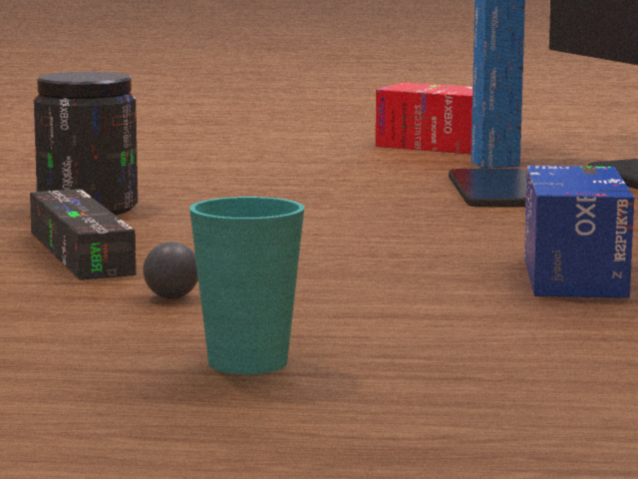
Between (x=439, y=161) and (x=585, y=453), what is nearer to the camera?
(x=585, y=453)

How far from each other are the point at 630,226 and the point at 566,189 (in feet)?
0.176

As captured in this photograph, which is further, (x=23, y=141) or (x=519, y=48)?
(x=23, y=141)

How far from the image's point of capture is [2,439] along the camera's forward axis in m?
0.850

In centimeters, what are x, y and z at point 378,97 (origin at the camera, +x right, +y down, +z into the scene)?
(6.6, -15.7, 180.4)

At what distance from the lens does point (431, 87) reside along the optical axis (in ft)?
5.980

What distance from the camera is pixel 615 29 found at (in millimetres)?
1718

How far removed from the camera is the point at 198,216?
949 mm

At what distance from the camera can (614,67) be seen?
2.633 metres

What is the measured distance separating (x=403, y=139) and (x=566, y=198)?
67.3cm

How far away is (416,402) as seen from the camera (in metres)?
0.914

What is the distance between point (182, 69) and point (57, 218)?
4.445 feet

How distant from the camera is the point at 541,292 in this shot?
115.1cm

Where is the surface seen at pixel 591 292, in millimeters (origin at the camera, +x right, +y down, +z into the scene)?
(192, 38, 1149)

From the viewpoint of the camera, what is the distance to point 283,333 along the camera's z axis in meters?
0.970

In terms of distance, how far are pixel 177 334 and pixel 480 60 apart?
712 mm

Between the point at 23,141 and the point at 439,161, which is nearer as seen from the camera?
the point at 439,161
